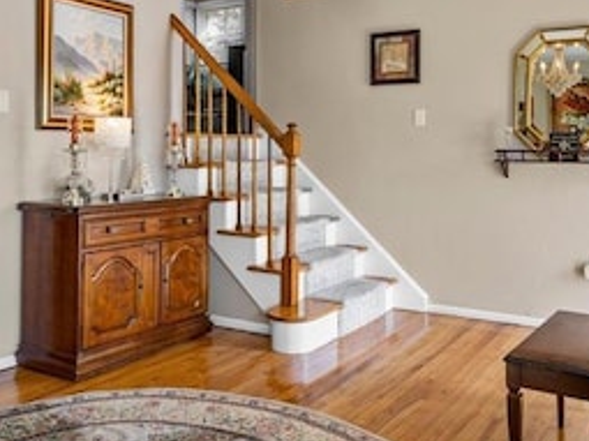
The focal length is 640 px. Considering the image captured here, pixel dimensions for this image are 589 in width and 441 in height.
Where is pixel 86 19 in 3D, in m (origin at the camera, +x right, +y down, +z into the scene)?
(-1.21, -1.18, 3.62)

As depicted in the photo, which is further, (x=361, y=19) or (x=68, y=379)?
(x=361, y=19)

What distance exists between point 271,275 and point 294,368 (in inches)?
27.1

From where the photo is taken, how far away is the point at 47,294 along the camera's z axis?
3336 mm

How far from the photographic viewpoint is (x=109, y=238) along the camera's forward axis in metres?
3.38

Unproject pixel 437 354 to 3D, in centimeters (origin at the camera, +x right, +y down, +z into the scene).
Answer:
(79, 73, 367)

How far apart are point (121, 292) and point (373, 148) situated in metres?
2.16

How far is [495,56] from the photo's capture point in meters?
4.18

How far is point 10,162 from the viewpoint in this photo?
3332 mm

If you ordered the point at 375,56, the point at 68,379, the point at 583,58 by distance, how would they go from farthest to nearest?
the point at 375,56 > the point at 583,58 > the point at 68,379

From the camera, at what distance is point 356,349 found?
12.3ft

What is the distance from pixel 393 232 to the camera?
4.71 m

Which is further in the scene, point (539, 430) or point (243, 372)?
point (243, 372)

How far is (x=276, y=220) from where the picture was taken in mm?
4433

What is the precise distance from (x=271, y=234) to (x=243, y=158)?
94cm

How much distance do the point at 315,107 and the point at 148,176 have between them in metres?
1.50

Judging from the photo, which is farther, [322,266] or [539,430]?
[322,266]

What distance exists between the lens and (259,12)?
5.09 meters

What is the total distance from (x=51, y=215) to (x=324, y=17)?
2619 millimetres

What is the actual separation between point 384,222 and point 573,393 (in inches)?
110

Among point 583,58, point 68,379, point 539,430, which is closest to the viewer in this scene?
point 539,430

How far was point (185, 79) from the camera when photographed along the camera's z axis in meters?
4.48

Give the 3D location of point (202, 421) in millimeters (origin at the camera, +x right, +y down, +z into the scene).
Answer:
(-376, 799, 2699)
